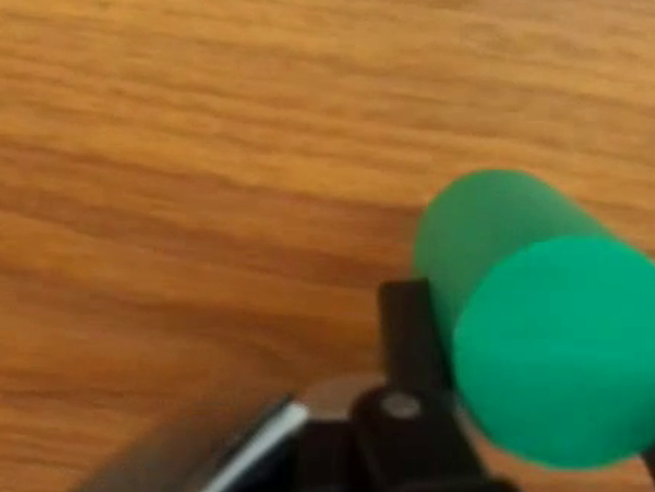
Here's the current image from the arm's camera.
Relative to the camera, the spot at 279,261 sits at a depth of 23.8 cm.
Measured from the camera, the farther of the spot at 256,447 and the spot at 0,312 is the spot at 0,312.
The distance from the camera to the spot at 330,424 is 13.1 cm.
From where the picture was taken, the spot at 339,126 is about 23.3 cm away.
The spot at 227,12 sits 22.9 cm from the camera.
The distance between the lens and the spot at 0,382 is 24.4 cm.
